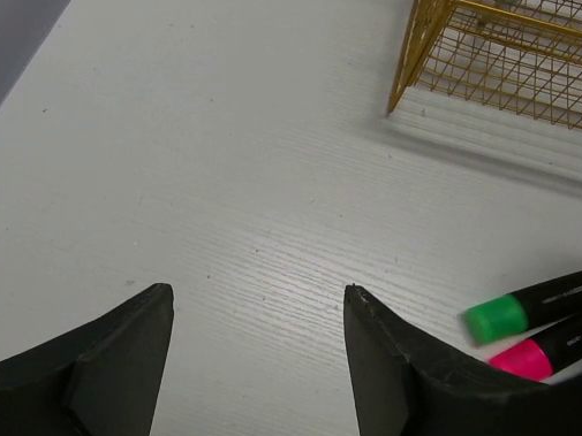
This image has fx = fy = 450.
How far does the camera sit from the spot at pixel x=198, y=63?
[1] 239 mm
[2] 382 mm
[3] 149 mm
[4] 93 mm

[2] 382 mm

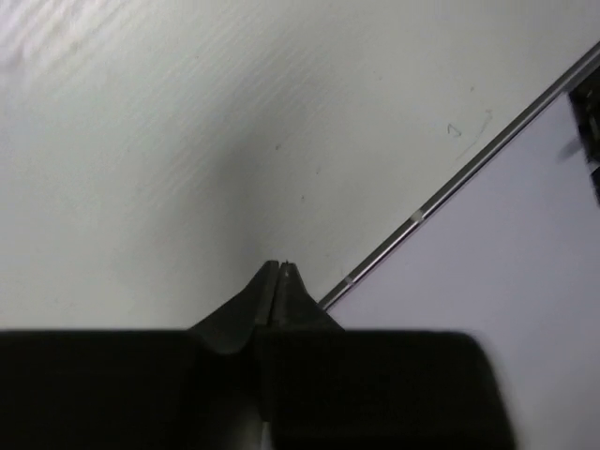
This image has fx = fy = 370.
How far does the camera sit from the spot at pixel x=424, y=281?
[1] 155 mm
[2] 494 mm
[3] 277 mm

[3] 277 mm

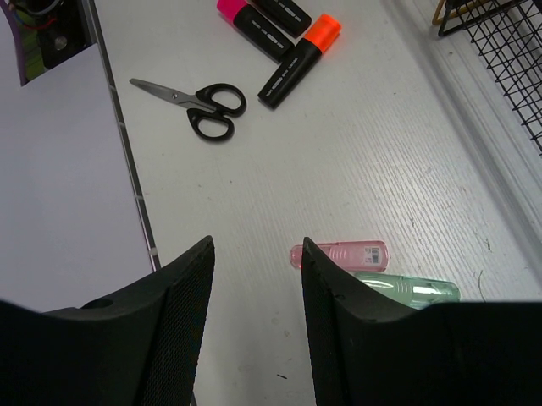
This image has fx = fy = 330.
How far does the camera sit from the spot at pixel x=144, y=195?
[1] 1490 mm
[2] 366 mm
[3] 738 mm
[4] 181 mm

[2] 366 mm

